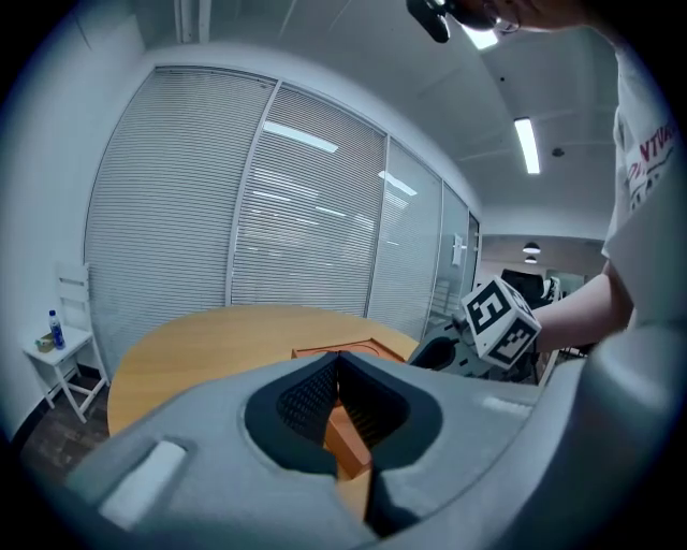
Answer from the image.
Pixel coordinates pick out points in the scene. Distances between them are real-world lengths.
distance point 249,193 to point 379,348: 1.08 m
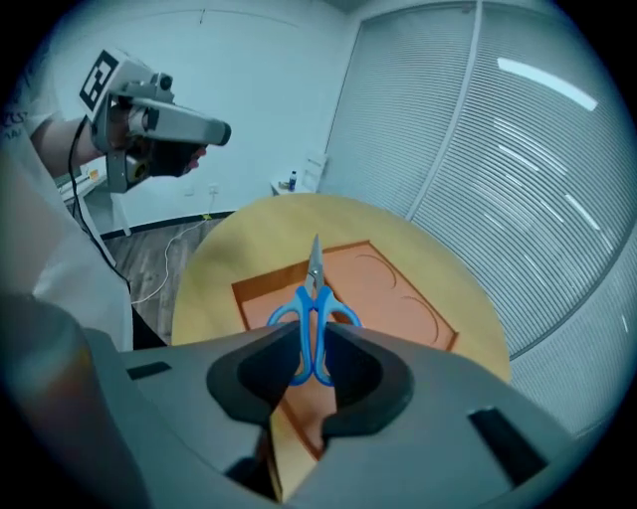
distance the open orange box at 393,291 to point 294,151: 1.86 m
